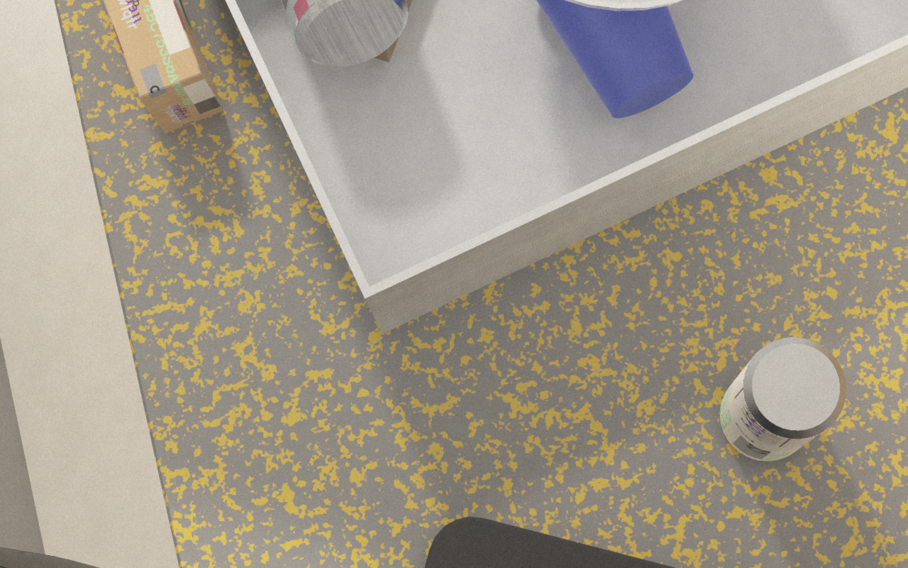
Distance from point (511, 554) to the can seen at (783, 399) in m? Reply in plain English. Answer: Roughly 0.202 m.
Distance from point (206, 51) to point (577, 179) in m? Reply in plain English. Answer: Roughly 0.241 m.
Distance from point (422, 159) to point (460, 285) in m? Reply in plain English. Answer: Roughly 0.093 m.
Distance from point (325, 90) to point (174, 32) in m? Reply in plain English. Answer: Roughly 0.110 m.
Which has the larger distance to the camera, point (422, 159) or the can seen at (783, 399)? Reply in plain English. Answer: The farther one is point (422, 159).
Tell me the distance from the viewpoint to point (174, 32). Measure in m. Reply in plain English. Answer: Point (174, 32) sits about 1.084 m away.
